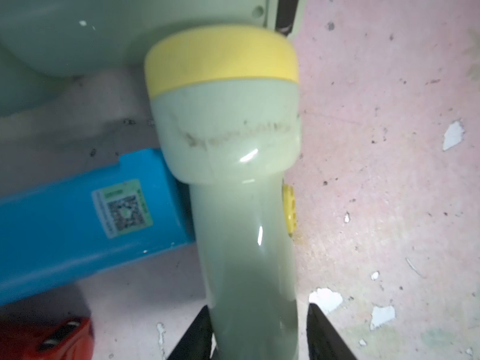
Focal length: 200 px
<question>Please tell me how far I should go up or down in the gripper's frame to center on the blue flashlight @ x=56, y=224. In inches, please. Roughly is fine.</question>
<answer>2 in up</answer>
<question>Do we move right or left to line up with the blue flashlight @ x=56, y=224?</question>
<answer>Left</answer>
